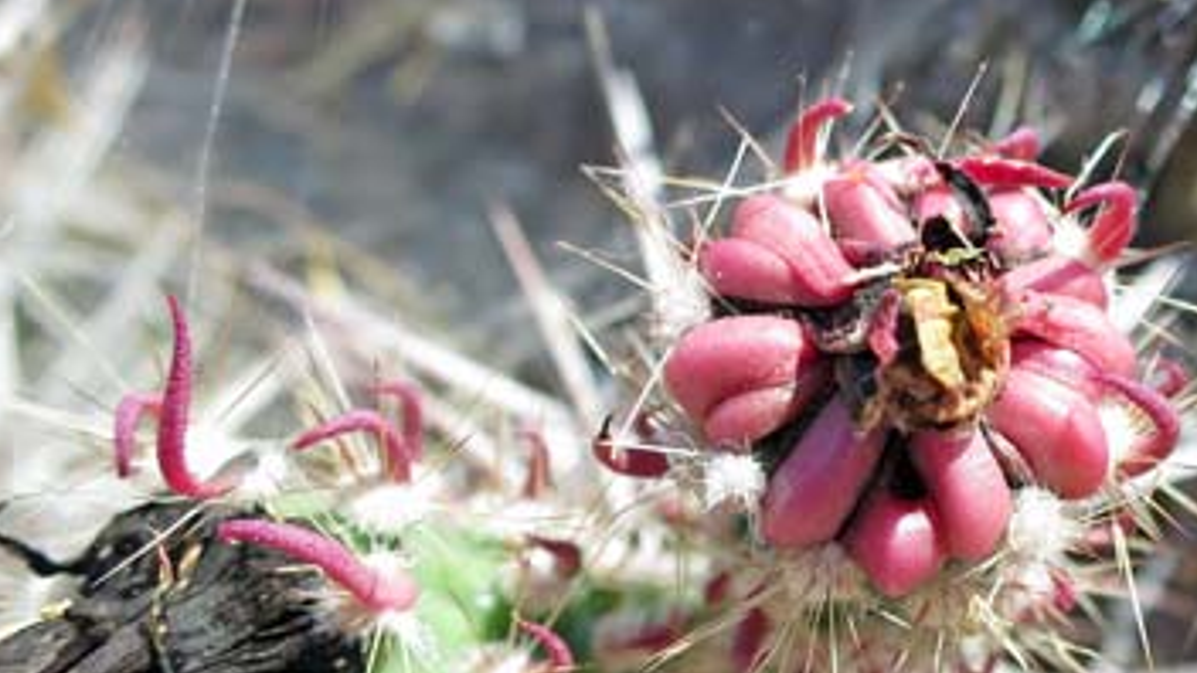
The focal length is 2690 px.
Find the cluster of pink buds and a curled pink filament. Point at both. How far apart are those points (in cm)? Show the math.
Cluster of pink buds: pixel (916, 351), depth ≈ 14.7 cm
Curled pink filament: pixel (181, 416), depth ≈ 16.4 cm
Difference in the image plane ≈ 4.3 cm
Depth difference = 16.4 - 14.7 = 1.7 cm
Total distance = √(difference in the image plane² + depth difference²) = √(4.3² + 1.7²) = 4.6 cm
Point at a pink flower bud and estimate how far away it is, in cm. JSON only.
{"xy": [743, 375], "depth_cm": 15.4}
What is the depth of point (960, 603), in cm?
15.8
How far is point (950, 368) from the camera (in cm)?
14.6
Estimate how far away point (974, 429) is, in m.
0.151
